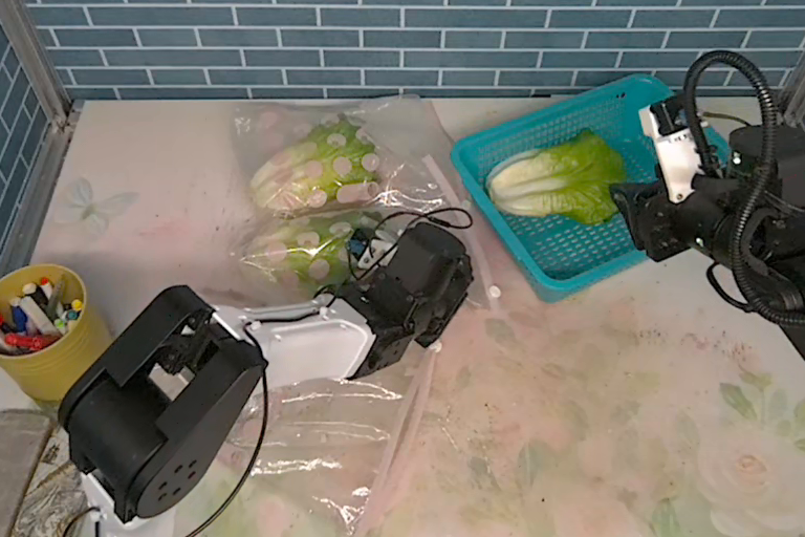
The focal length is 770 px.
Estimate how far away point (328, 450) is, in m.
0.885
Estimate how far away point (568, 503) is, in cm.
85.1
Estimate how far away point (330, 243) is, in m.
0.929
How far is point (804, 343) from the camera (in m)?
0.550
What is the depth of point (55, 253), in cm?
106.4
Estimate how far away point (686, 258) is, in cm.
105.4
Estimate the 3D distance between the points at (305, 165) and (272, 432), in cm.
34.7
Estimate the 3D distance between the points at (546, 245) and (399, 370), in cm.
27.7
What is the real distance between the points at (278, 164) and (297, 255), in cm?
17.2
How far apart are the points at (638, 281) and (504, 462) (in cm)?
31.5
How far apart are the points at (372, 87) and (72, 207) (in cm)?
48.9
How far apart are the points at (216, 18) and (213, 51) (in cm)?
6.9
